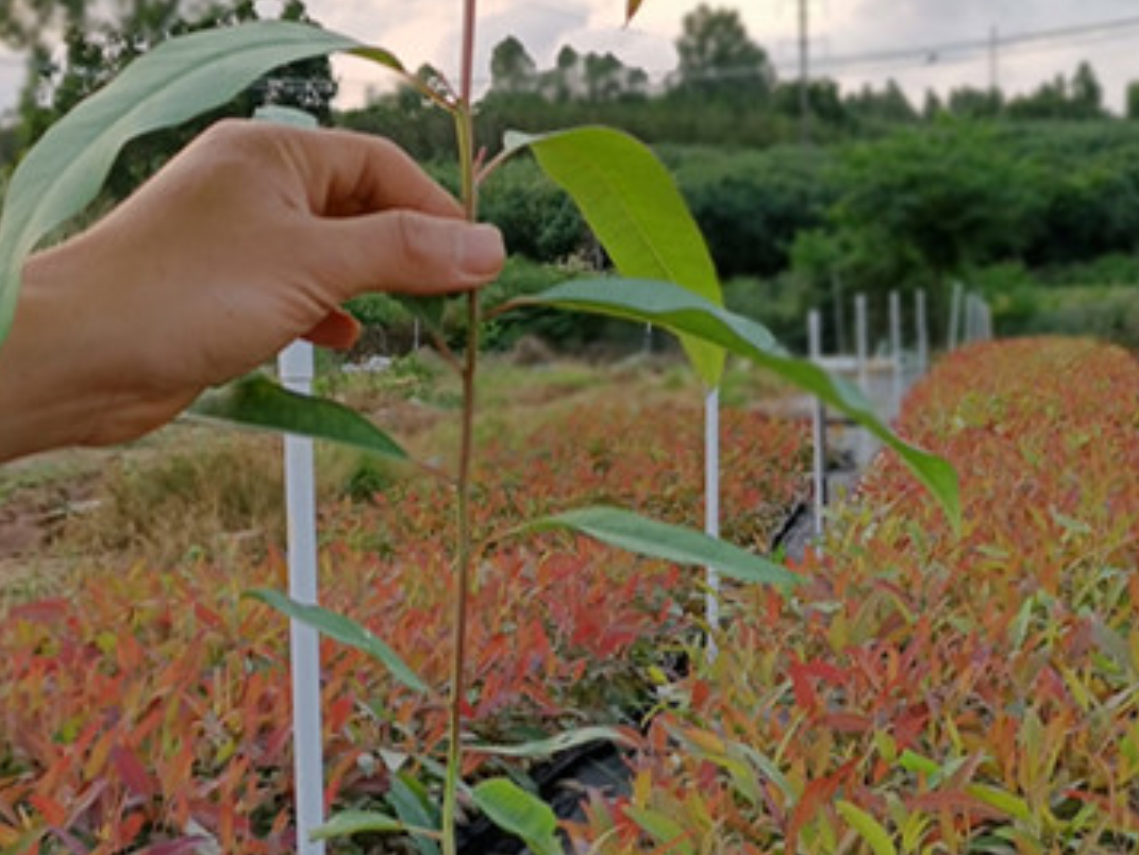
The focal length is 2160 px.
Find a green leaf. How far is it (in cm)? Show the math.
Location: (751, 352)
Opposite edges: (572, 279), (955, 473)
Size in the image = sqrt((955 - 572)**2 + (473 - 279)**2) = 429 px
Real size ~ 10.5 cm
Distance from the camera = focal length * real size / size in the image = 2160 * 10.5 / 429 = 52.9 cm
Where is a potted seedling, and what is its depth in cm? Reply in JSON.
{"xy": [639, 282], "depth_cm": 53.0}
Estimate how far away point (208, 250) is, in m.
0.614
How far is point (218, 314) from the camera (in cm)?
61.4
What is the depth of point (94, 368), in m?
0.614
